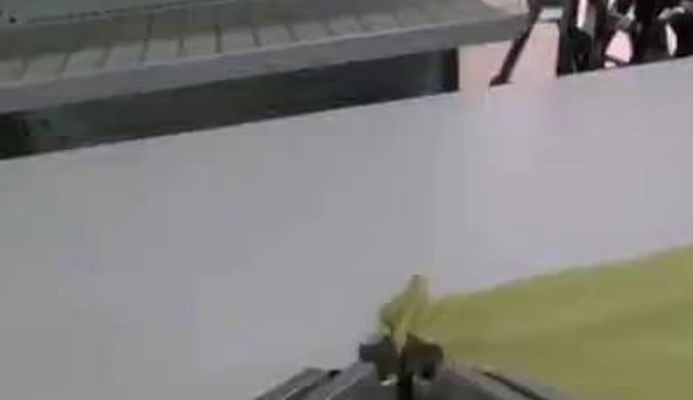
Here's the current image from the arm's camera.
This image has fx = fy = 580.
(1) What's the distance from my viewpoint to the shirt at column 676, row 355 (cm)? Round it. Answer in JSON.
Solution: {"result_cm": 21}
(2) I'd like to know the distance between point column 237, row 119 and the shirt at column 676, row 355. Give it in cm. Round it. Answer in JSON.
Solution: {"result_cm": 110}
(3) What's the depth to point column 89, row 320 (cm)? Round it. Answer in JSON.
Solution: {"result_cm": 25}
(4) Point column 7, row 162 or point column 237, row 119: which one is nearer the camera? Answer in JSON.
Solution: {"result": "point column 7, row 162"}
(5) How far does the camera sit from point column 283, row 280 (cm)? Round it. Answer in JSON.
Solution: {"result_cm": 27}
